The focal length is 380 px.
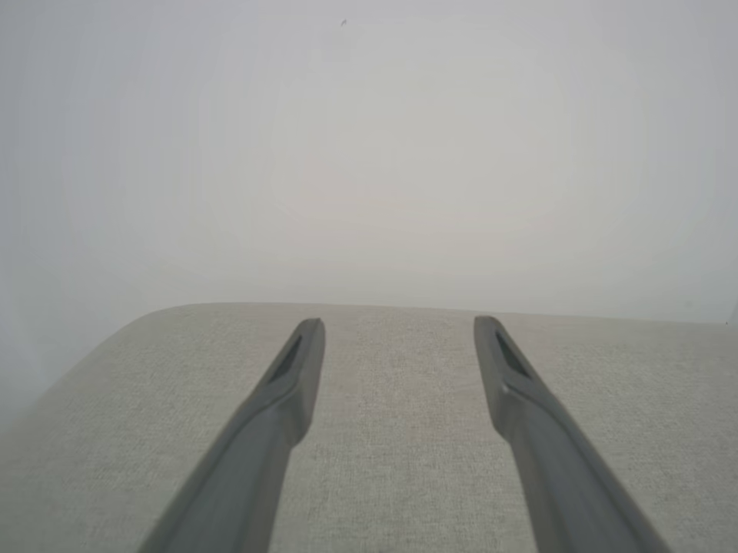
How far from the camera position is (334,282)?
2.085 feet

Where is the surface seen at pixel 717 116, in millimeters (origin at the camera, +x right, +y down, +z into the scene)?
(518, -239, 496)

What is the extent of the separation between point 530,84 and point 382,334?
389mm

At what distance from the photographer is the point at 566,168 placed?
0.539 metres

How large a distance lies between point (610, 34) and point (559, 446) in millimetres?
587

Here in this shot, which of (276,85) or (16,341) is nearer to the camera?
(276,85)

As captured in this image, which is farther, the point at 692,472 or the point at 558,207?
the point at 558,207

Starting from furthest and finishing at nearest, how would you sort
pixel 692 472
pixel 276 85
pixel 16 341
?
pixel 16 341
pixel 276 85
pixel 692 472

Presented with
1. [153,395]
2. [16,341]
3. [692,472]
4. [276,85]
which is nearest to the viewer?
[692,472]

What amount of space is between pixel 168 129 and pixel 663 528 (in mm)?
653

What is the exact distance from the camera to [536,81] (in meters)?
0.479

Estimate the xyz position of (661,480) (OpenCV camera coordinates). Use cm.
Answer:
(18.8, 13.3, 22.5)

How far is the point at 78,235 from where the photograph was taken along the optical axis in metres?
0.619

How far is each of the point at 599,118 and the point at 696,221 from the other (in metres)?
0.272

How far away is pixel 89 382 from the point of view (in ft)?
1.153

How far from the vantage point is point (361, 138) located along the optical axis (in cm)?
52.5

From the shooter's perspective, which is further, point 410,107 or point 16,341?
point 16,341

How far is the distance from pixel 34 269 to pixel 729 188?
1.154m

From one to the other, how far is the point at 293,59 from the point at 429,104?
182 mm

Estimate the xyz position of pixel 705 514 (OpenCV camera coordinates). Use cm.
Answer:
(20.1, 14.5, 20.4)

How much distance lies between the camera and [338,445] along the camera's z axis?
0.886ft

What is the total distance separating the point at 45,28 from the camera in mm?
458

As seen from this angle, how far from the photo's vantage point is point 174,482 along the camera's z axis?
251mm
